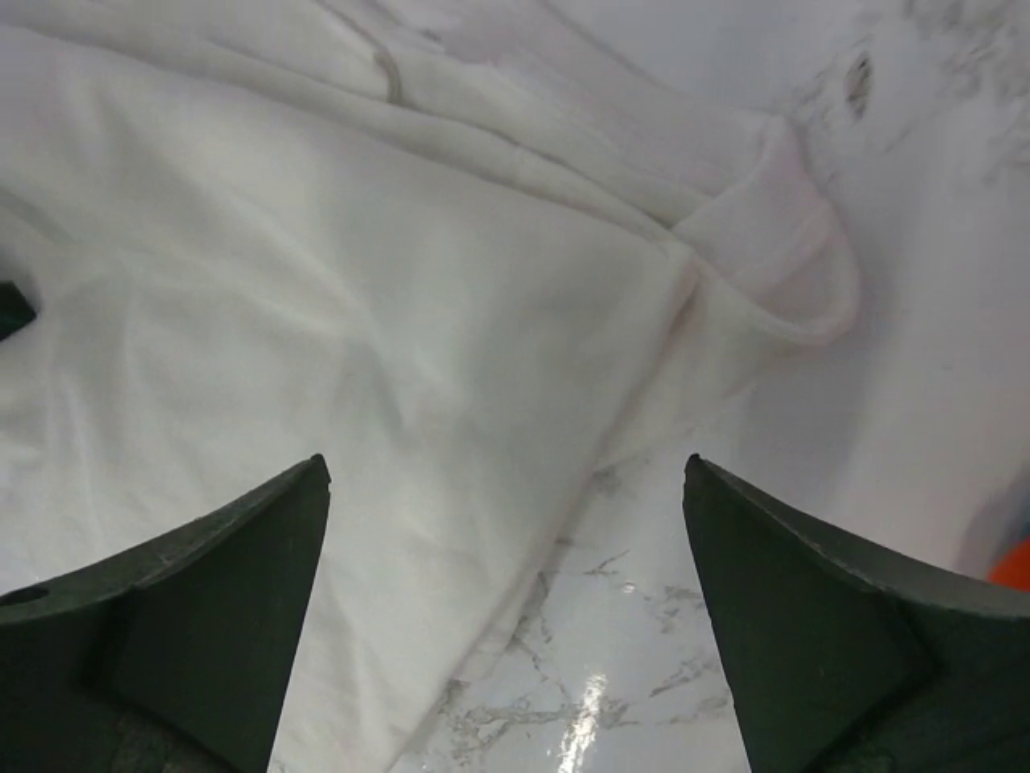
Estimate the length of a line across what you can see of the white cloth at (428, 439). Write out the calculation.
Real span: about 19.5 cm
Opposite edges: (428, 39), (428, 709)
Span in pixels = 709 - 39 = 670 px
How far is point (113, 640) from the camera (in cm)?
7.0
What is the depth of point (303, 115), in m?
0.160
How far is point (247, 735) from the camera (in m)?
0.104
